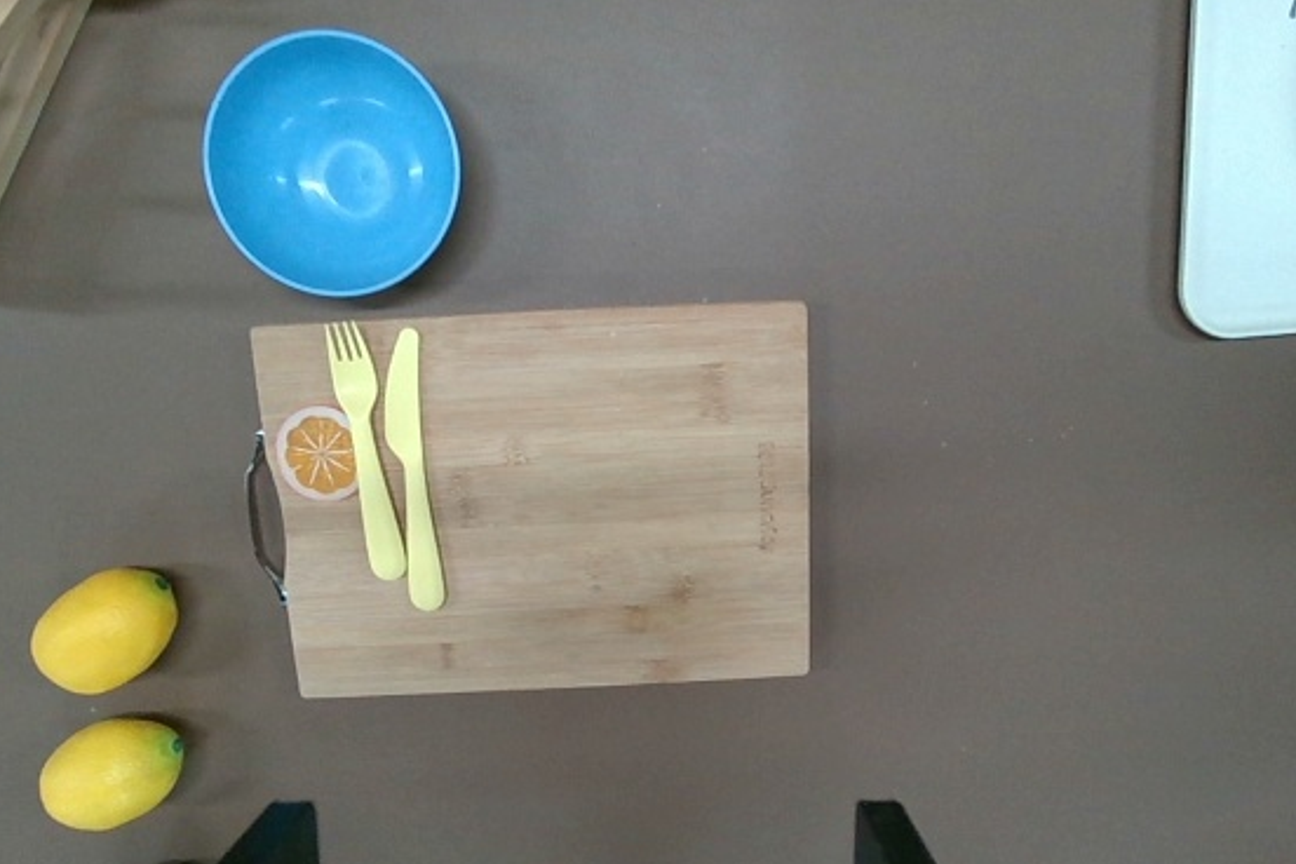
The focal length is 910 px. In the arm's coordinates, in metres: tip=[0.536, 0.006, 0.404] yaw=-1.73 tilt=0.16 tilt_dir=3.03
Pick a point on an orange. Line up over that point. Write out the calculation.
Orange: at (313, 444)
Going straight down, the gripper lands at: (623, 420)
Error right in the picture: about -0.185 m
Error up in the picture: about -0.009 m
Picture right, in the arm's axes = (cos(yaw), sin(yaw)) = (cos(-1.73), sin(-1.73)) = (-0.159, -0.987)
Picture up, in the arm's axes = (-sin(yaw), cos(yaw)) = (0.987, -0.159)
Move = error right * picture right + error up * picture up = -0.185 * (-0.159, -0.987) + (-0.009) * (0.987, -0.159) = (0.021, 0.184) m
Target = tip + move = (0.536, 0.006) + (0.021, 0.184) = (0.557, 0.190) m
Distance to move = sqrt(0.021^2 + 0.184^2) = 0.185 m
Lined up before moving (within 0.02 m)? 0.185 >= 0.02, so no
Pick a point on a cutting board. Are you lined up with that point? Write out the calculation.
Cutting board: at (621, 454)
Going straight down, the gripper lands at: (623, 420)
Error right in the picture: about -0.002 m
Error up in the picture: about -0.021 m
Picture right, in the arm's axes = (cos(yaw), sin(yaw)) = (cos(-1.73), sin(-1.73)) = (-0.159, -0.987)
Picture up, in the arm's axes = (-sin(yaw), cos(yaw)) = (0.987, -0.159)
Move = error right * picture right + error up * picture up = -0.002 * (-0.159, -0.987) + (-0.021) * (0.987, -0.159) = (-0.020, 0.005) m
Target = tip + move = (0.536, 0.006) + (-0.020, 0.005) = (0.516, 0.011) m
Distance to move = sqrt((-0.020)^2 + 0.005^2) = 0.021 m
Lined up (within 0.02 m)? 0.021 >= 0.02, so no
